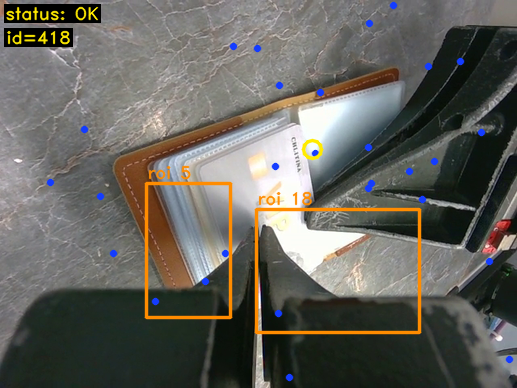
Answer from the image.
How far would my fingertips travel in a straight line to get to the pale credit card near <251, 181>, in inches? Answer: About 1.1 inches.
